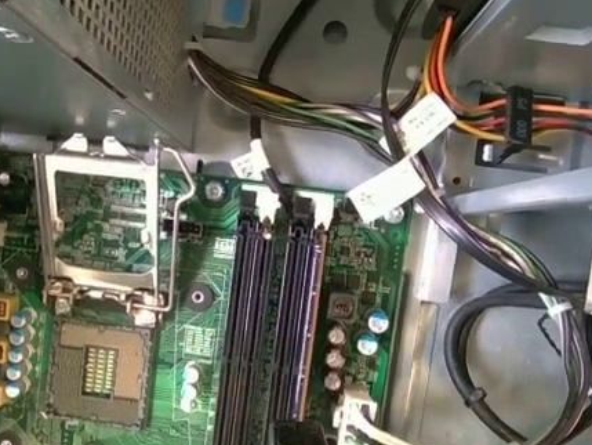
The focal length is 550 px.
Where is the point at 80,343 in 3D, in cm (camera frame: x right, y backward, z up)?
(-8.9, -21.7, -5.0)

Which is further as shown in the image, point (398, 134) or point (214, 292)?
point (214, 292)

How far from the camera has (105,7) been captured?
0.120 meters

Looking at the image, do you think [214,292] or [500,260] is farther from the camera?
[214,292]

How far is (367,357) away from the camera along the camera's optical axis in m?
0.221

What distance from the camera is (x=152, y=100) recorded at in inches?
6.50

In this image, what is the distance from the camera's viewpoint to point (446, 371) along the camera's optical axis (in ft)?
0.768

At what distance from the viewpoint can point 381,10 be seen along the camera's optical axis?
9.20 inches

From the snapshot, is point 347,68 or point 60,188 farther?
point 347,68

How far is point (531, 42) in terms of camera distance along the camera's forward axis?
0.177 meters

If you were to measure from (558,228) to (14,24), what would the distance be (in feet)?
0.698

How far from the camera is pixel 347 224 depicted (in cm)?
22.2

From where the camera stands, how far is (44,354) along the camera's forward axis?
21.9 cm

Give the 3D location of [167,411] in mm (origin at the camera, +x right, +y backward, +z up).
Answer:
(-54, -220, -79)

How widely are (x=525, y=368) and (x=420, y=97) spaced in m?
0.124

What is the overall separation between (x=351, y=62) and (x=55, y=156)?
0.123m

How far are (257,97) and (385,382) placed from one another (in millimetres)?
126

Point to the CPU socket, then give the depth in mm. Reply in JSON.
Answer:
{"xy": [100, 279], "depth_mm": 214}
